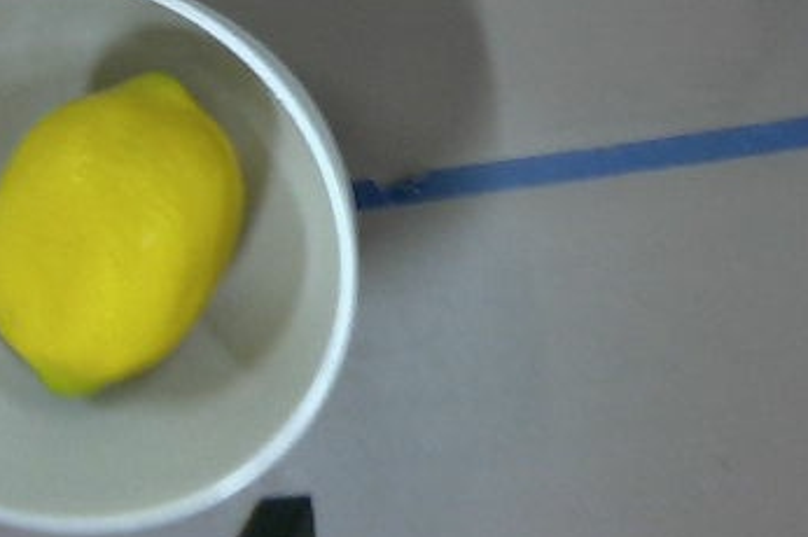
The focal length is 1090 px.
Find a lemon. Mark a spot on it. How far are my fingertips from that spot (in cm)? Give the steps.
Where the fingertips would meet: at (638, 512), depth: about 16.0 cm
Lemon: at (115, 208), depth: about 27.4 cm
Ahead = object depth - fingertip depth = 27.4 - 16.0 = 11.4 cm
Right of the fingertips: about -12.3 cm
Down from the fingertips: about -3.6 cm
Distance = sqrt(ahead^2 + right^2 + down^2) = sqrt(11.4^2 + (-12.3)^2 + (-3.6)^2) = 17.2 cm
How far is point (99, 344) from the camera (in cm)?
28.6
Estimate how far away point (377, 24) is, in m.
0.325
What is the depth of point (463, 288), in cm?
34.3
